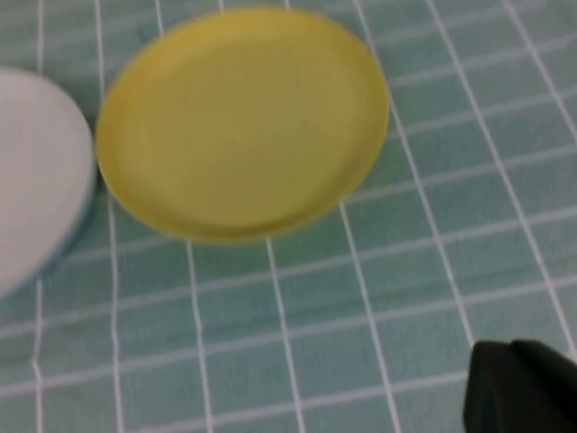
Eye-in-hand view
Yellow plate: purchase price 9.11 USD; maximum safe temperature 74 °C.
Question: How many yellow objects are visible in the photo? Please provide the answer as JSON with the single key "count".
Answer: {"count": 1}

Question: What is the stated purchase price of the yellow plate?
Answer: 9.11 USD

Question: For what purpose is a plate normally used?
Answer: A plate is normally used for holding or serving food.

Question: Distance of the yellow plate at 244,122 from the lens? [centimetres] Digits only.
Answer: 37.9

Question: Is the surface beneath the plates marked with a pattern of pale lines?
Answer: Yes, it is.

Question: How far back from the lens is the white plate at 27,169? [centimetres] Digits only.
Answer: 38.1

